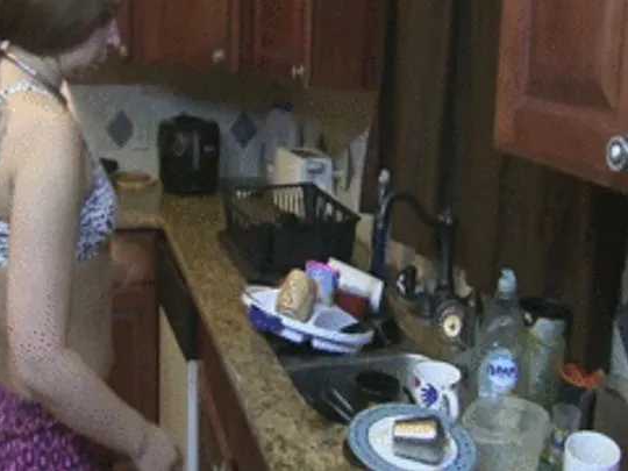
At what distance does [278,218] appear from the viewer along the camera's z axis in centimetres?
224

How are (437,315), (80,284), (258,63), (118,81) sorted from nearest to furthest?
(80,284), (437,315), (258,63), (118,81)

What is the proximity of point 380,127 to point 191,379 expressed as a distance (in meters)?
0.77

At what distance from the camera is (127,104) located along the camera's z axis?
3233mm

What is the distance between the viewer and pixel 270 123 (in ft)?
11.0

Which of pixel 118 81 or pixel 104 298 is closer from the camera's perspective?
pixel 104 298

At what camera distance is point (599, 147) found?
921mm

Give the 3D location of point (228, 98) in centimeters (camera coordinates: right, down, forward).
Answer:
(-32, -51, 334)

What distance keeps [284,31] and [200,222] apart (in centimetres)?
63

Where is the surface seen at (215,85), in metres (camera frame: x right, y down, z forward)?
(-0.36, -0.55, 3.31)

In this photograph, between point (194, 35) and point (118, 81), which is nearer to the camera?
point (194, 35)

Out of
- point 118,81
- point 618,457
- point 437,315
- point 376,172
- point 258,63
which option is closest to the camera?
point 618,457

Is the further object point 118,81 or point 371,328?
point 118,81

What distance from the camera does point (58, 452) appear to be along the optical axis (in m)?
1.55

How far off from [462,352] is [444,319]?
0.09m

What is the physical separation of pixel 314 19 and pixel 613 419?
126 centimetres

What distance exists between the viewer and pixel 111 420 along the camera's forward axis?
1.44 m

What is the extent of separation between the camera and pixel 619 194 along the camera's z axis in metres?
1.42

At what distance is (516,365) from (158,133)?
2.08 m

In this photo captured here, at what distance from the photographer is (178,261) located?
239 cm

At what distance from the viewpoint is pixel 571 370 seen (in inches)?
54.4

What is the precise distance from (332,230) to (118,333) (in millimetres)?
913

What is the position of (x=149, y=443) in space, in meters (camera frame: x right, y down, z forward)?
(-0.27, 0.35, 1.49)
